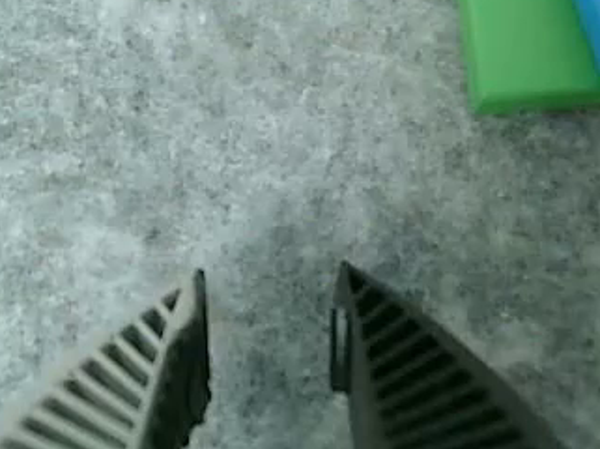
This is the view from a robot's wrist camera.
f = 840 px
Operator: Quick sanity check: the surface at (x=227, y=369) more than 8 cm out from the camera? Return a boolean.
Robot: True
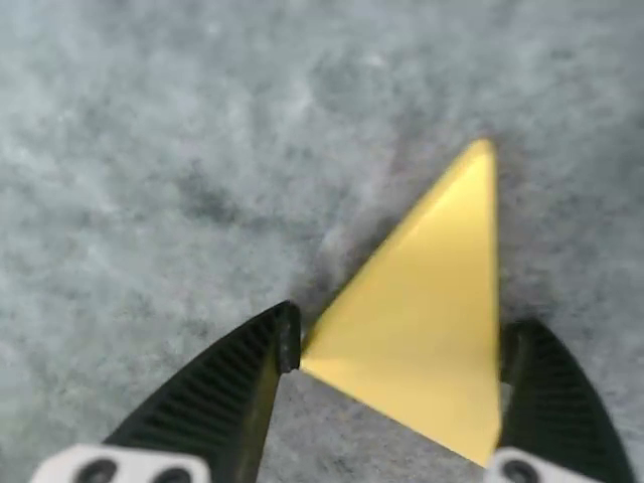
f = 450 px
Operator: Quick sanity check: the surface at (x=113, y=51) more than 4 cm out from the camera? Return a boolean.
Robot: True
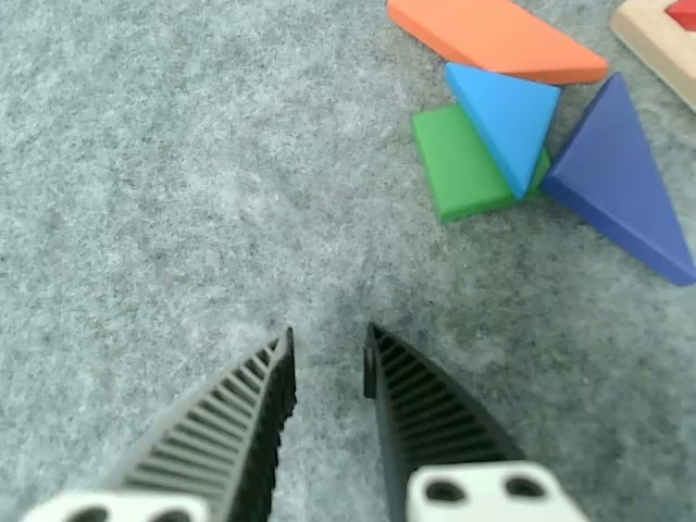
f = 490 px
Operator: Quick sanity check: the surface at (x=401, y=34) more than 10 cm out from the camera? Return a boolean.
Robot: True
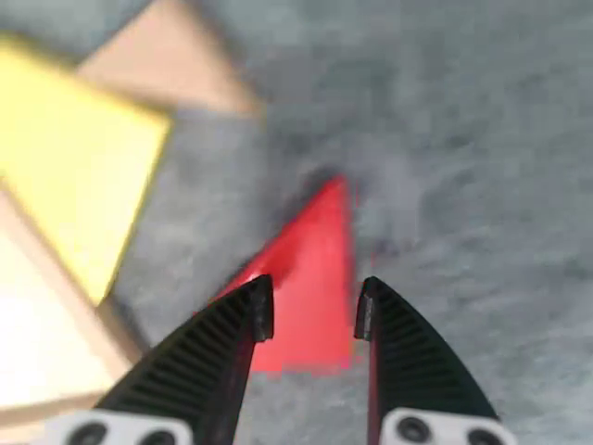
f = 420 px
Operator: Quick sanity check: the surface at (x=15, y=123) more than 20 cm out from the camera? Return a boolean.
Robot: False
